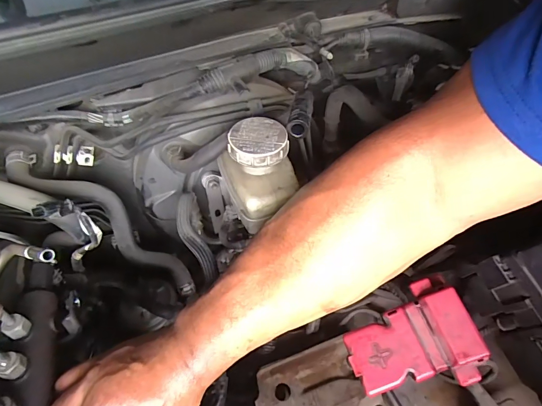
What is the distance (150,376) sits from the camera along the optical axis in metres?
0.267

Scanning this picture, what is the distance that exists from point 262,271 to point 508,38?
0.722 feet

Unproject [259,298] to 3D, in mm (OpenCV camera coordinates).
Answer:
(-8, 73, 268)

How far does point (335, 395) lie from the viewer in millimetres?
430

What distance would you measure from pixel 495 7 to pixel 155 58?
42.1cm

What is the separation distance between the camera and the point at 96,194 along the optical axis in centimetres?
44.2

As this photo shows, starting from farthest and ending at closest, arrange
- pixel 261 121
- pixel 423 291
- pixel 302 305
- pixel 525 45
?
1. pixel 261 121
2. pixel 423 291
3. pixel 302 305
4. pixel 525 45

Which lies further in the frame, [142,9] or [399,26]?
[399,26]

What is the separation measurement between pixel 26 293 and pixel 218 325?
7.99 inches

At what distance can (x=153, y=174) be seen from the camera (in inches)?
16.59

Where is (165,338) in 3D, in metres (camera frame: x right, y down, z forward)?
(-0.087, 0.112, 0.288)

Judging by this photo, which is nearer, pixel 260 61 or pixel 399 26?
pixel 260 61

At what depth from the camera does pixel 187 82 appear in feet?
1.224

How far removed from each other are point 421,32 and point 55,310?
21.02 inches

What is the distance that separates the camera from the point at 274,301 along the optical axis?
263 millimetres

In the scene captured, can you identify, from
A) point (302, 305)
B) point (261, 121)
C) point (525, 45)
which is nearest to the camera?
point (525, 45)

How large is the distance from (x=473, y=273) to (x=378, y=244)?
160mm

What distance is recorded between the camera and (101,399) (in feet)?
0.835

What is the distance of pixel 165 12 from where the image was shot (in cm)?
29.7

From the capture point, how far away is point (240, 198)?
330 mm

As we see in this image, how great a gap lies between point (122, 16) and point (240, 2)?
0.107 meters

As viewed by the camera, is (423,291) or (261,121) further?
(261,121)

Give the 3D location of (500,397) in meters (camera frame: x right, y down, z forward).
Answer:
(0.243, 0.206, 0.372)
